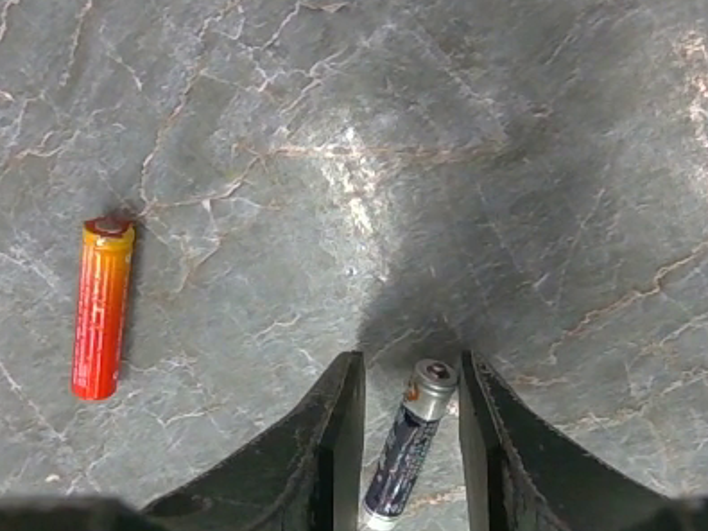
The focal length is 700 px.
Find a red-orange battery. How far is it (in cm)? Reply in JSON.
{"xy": [106, 239], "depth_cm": 14.9}
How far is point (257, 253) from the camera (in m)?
0.152
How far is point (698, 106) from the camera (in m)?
0.126
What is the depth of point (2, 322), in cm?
17.2
